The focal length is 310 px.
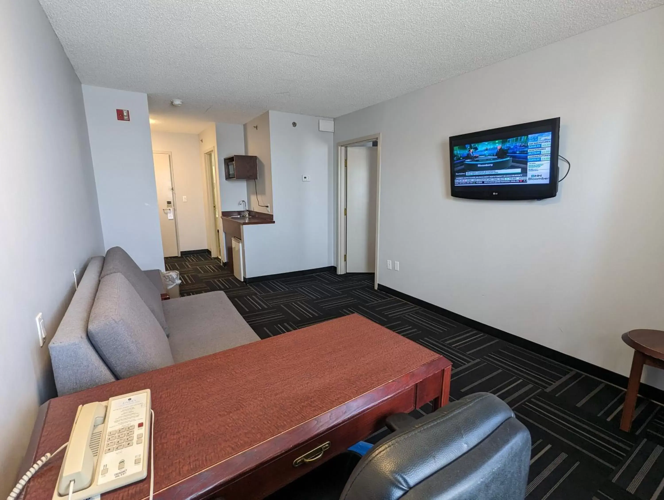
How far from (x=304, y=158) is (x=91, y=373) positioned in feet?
13.1

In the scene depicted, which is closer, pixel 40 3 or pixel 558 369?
pixel 40 3

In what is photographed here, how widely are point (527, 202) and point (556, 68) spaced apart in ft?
3.19

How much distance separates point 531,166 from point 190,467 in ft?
8.90

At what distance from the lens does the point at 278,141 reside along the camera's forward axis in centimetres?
439

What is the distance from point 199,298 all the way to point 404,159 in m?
2.60

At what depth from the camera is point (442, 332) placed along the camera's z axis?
9.80 feet

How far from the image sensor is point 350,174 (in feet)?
15.3

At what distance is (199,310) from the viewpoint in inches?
90.7

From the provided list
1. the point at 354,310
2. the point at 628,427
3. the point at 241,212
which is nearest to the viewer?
the point at 628,427

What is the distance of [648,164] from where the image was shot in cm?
192

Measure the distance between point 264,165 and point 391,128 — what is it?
201 centimetres

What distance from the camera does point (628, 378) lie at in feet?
6.97

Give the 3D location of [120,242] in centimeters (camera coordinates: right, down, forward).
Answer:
(-237, -8, 346)

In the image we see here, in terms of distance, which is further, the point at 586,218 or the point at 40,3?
the point at 586,218

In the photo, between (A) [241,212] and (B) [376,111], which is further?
(A) [241,212]

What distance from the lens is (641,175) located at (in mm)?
1950

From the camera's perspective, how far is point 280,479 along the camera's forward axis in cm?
79

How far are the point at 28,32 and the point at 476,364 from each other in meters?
3.40

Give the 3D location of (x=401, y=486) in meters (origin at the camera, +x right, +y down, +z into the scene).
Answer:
(0.10, 0.35, 0.46)

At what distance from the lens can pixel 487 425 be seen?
59 cm

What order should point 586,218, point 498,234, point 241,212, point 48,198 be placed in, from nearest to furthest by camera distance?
point 48,198 < point 586,218 < point 498,234 < point 241,212

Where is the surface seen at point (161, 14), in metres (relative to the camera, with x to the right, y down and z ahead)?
(-1.04, -1.44, 1.89)
